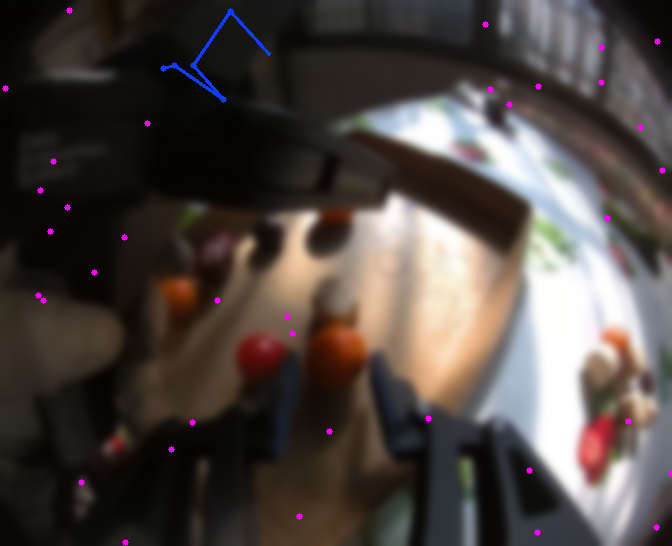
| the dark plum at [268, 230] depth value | 7.2 in |
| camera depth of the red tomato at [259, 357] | 4.9 in |
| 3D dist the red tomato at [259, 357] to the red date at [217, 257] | 3.3 in |
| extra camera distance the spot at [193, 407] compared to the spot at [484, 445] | 2.9 in |
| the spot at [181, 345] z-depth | 6.1 in |
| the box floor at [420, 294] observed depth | 6.5 in |
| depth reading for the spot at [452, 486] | 1.7 in |
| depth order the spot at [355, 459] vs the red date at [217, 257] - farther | the red date at [217, 257] |
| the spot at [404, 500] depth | 3.9 in |
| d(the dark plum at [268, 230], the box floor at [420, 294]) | 4.6 in |
